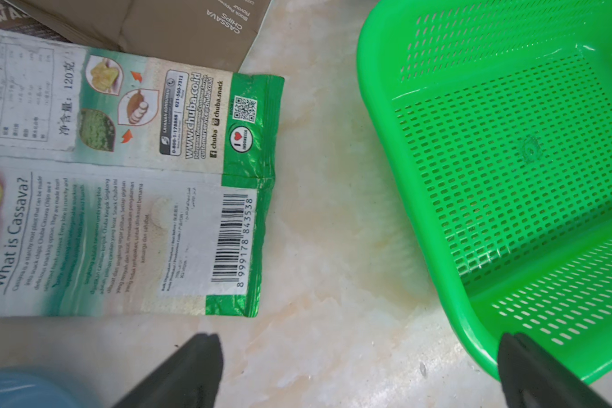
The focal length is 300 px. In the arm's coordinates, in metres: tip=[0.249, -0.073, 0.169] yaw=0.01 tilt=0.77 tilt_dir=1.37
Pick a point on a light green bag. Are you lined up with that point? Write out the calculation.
Light green bag: pixel (96, 173)
Going straight down, the gripper lands at: (310, 292)
Error right in the image ≈ -0.154 m
Error up in the image ≈ 0.079 m
Image right, in the arm's axes = (cos(yaw), sin(yaw)) = (cos(0.01), sin(0.01)) = (1.000, 0.010)
Image up, in the arm's axes = (-sin(yaw), cos(yaw)) = (-0.010, 1.000)
Move = error right × image right + error up × image up = -0.154 × (1.000, 0.010) + 0.079 × (-0.010, 1.000) = (-0.155, 0.077) m
Target = tip + move = (0.249, -0.073) + (-0.155, 0.077) = (0.094, 0.004) m
Length of the move = √((-0.155)² + 0.077²) = 0.173 m
Lined up (within 0.02 m)? 0.173 ≥ 0.02, so no
